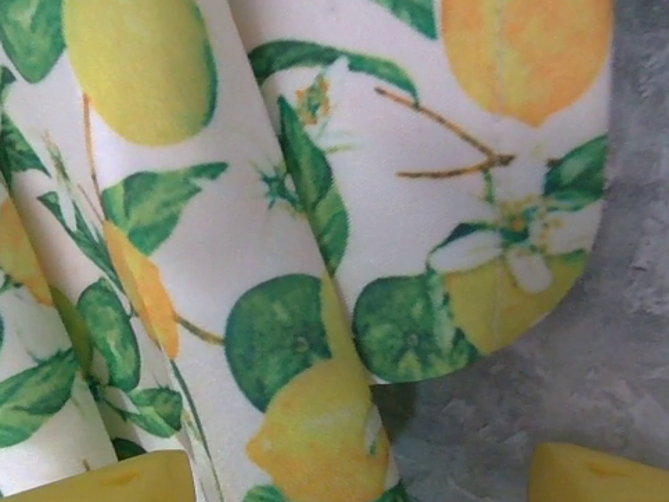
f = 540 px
Estimate the camera's range to the point at (568, 85).
Answer: 2.6 inches.
How far off is the point at (130, 103) from whoever took this picture?
Answer: 2.7 inches.
How far back from the lens is the point at (510, 9)?
Answer: 2.6 inches.
Taking depth into account, what's the distance between the point at (276, 404) and the point at (568, 85)?
Answer: 2.2 inches.
